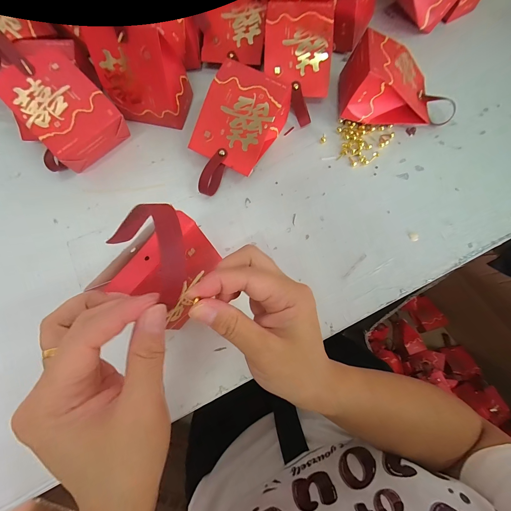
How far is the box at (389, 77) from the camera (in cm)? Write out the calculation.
Endpoints: (337, 102), (454, 102)
Physical size ≈ 15.0 cm
Size in the image = 454 - 337 = 117 px
Focal length ≈ 260 px
Distance = focal length * physical size / size in the image = 260 * 15.0 / 117 = 33.3 cm
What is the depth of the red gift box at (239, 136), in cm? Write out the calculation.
Endpoints: (261, 71), (210, 196)
Physical size ≈ 16.2 cm
Size in the image = sqrt((261 - 210)^2 + (196 - 71)^2) = 135 px
Distance = focal length * physical size / size in the image = 260 * 16.2 / 135 = 31.2 cm
